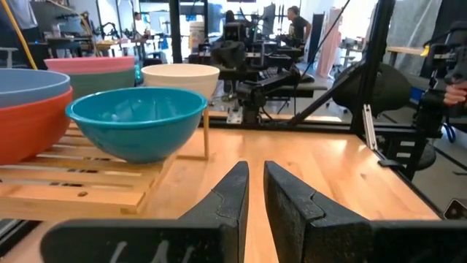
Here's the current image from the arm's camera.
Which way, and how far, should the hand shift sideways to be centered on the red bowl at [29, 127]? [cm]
21.9 cm left
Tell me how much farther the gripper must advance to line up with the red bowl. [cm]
about 12.7 cm
